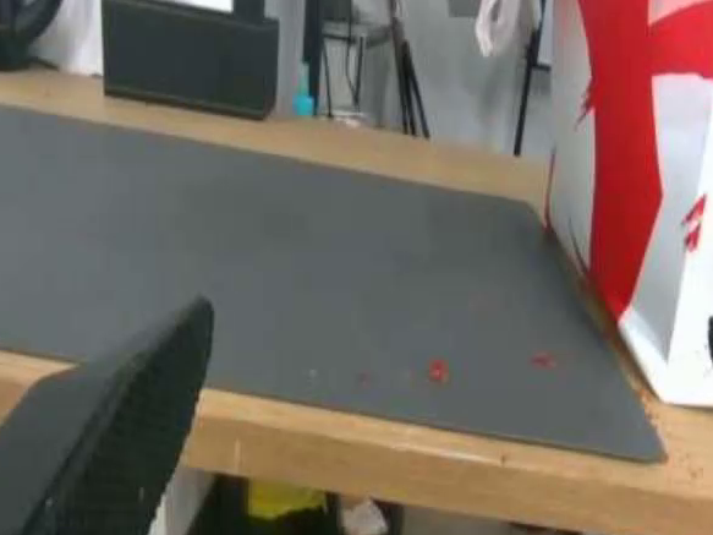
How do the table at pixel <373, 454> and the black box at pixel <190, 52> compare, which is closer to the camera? The table.
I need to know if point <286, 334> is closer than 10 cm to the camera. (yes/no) No.
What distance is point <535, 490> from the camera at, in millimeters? 243 mm.
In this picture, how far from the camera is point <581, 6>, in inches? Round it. 14 in.
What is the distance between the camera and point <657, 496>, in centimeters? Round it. 24 cm.
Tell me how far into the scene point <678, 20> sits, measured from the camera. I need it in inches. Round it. 11 in.
